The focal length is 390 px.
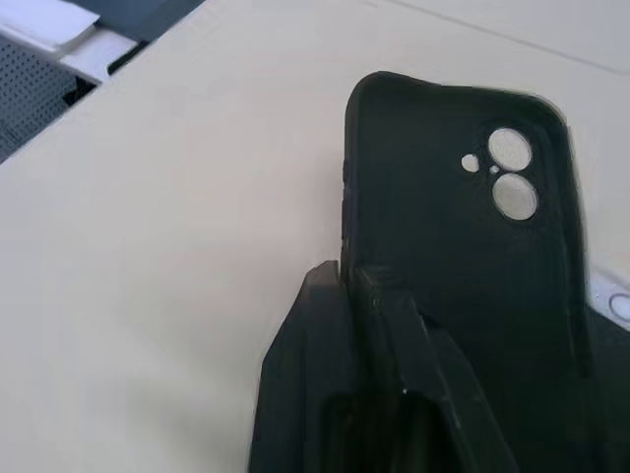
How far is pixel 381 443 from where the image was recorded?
0.199 ft

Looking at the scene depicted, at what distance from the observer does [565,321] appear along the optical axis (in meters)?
0.11

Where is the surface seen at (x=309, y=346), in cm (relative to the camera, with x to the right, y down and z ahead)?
(-0.1, 1.7, 6.3)

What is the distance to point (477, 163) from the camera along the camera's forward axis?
0.12m

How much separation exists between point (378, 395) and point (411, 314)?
16 mm

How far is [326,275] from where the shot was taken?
3.25 inches

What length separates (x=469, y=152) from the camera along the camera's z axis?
0.384 feet

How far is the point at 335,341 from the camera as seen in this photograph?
0.06 meters

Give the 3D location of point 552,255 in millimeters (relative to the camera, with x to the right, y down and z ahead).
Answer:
(69, 5, 112)

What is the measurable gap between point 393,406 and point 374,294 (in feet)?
0.07

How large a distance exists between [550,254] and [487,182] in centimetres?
2.7

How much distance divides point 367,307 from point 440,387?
19 mm

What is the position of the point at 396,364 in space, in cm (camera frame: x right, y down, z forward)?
(1.3, 1.9, 6.0)

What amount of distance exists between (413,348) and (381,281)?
0.70 inches

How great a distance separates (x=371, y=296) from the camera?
73 millimetres

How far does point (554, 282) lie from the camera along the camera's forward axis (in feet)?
0.36

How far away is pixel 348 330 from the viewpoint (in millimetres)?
65
